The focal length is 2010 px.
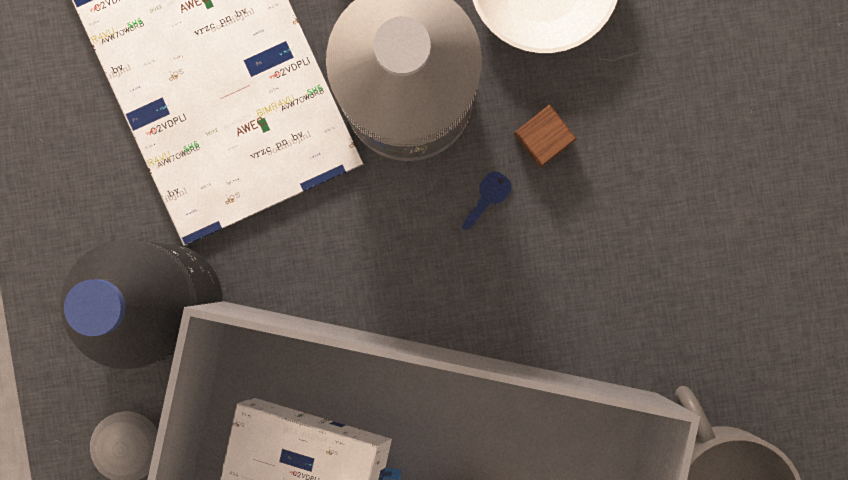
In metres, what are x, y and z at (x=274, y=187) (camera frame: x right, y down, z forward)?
(-0.101, -0.035, 1.355)

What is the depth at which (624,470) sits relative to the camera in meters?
1.359

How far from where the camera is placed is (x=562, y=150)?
4.399 ft

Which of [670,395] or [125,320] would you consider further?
[670,395]

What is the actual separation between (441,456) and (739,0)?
37.0 cm

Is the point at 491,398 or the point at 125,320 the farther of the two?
the point at 491,398

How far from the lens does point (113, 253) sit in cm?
116.0

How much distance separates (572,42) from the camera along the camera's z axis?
1.333m

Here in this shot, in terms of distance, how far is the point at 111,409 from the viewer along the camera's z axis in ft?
4.473

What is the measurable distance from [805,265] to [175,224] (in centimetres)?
42.7

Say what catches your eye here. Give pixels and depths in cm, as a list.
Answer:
- key [488,196]: 136.1 cm
- bottle [405,74]: 106.3 cm

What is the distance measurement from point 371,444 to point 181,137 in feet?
0.901

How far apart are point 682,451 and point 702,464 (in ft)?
0.691

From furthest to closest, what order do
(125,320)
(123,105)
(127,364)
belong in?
(123,105)
(127,364)
(125,320)

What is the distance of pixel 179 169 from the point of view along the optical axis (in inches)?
53.34

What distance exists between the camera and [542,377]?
121.8 centimetres

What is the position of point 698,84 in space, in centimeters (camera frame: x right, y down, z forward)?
(18.6, -10.6, 136.6)

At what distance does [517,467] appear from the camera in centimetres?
135.9
